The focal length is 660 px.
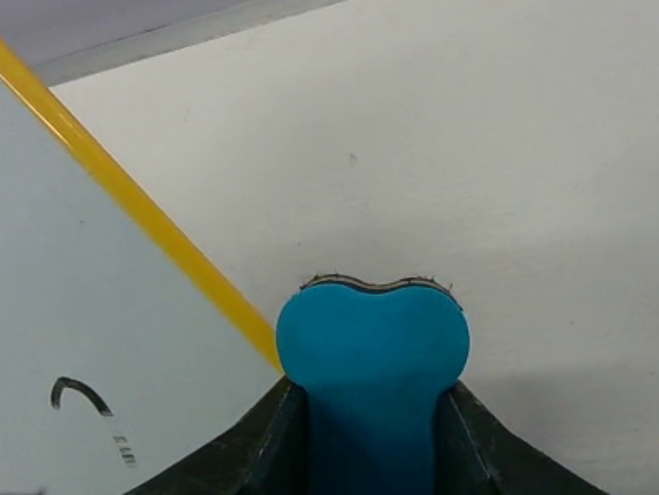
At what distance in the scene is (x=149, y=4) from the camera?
1.308 feet

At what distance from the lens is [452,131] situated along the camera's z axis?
0.277 meters

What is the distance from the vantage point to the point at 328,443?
0.129 meters

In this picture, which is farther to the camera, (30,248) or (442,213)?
(442,213)

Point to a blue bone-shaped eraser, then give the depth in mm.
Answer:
(373,343), 127 mm

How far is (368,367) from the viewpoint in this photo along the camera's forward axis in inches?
5.02

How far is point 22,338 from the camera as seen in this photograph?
15.1 centimetres

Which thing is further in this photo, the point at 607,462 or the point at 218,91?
the point at 218,91

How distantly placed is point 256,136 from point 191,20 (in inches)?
4.15

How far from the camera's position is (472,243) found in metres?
0.252

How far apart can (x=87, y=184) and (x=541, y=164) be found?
6.88 inches

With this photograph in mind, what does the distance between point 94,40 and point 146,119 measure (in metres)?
0.093

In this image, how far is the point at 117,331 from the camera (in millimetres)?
149

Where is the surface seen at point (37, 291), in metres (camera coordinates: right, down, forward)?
(-0.064, 0.010, 0.148)

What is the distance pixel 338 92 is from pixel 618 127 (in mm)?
125

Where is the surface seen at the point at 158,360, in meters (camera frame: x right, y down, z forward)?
(-0.038, 0.026, 0.150)

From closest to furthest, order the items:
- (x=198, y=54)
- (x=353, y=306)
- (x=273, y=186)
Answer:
1. (x=353, y=306)
2. (x=273, y=186)
3. (x=198, y=54)

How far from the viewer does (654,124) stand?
0.794 feet
